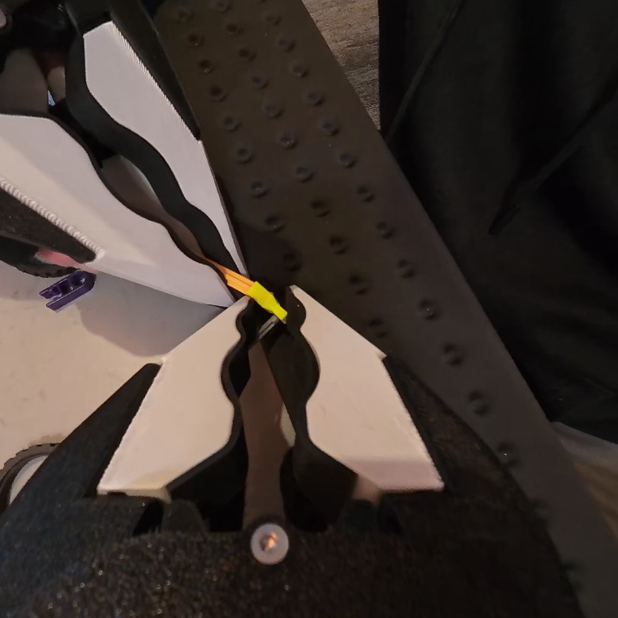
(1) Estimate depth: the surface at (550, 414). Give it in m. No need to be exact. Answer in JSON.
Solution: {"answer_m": 0.25}
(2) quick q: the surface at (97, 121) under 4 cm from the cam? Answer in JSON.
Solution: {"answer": false}
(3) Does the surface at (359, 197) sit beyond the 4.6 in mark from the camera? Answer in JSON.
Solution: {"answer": true}
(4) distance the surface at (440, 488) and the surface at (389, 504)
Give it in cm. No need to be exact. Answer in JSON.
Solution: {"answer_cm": 1}
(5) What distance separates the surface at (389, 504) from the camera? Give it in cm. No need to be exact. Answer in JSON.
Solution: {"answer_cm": 6}
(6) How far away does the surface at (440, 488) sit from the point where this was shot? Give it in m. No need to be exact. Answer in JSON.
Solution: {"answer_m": 0.06}
